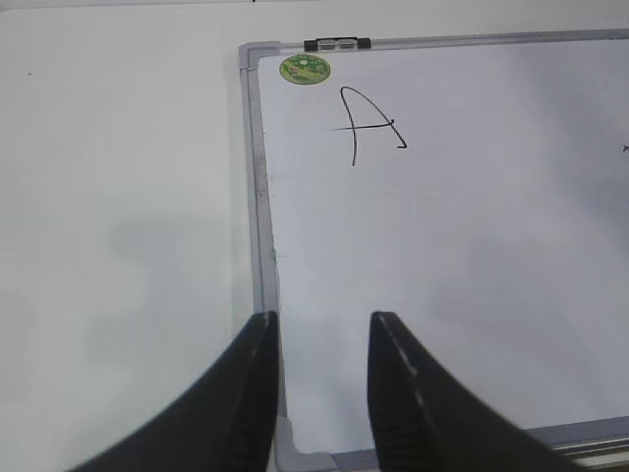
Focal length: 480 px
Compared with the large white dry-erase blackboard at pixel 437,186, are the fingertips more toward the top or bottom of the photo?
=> The fingertips are nearer the bottom of the photo than the large white dry-erase blackboard at pixel 437,186.
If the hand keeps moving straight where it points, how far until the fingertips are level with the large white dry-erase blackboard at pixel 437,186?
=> Estimated 312 mm.
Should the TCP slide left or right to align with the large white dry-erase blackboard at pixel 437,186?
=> Right, that's it.
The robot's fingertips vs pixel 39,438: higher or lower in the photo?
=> In the photo, the robot's fingertips appear higher than pixel 39,438.
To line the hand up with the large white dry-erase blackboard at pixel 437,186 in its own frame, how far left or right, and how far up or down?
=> Move the gripper 104 mm right and 50 mm down.
